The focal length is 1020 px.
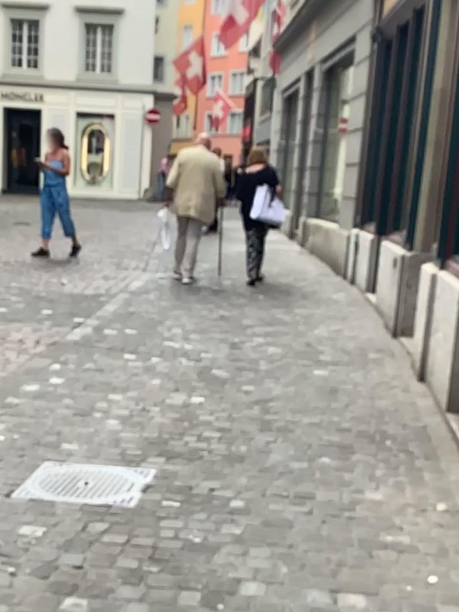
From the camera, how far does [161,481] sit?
4322 mm

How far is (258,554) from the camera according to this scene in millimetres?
3580

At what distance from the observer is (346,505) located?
413 centimetres

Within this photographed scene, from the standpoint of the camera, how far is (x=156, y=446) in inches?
190

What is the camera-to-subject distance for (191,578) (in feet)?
10.9
